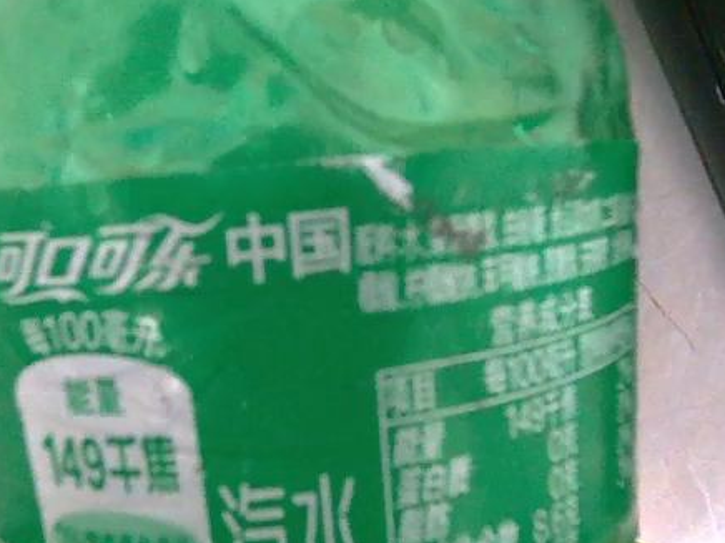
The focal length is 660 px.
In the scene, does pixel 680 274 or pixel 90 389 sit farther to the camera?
pixel 680 274

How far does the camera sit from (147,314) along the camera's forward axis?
48 millimetres

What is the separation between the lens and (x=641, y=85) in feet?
0.38

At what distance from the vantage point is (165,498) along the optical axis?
0.05m

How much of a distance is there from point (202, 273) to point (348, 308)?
1.1 cm

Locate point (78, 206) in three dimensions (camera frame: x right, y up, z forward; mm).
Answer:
(-22, 5, 50)

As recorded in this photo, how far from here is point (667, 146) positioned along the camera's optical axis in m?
0.12

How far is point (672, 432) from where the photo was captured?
0.13 meters

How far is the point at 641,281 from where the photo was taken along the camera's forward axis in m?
0.12

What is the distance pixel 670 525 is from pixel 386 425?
11.2 centimetres

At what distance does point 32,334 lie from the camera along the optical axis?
0.164ft

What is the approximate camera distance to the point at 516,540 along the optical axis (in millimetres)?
54

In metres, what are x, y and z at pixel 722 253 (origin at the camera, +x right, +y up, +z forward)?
(0.069, 0.003, 0.130)

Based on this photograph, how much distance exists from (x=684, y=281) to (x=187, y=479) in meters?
0.11

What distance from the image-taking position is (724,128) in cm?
11.3

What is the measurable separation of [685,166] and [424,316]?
93 mm

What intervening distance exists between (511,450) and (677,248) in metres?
0.09

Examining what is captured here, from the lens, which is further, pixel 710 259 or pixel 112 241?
pixel 710 259

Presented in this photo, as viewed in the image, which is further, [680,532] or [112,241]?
[680,532]

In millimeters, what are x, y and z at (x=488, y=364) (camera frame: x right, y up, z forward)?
(10, -7, 52)
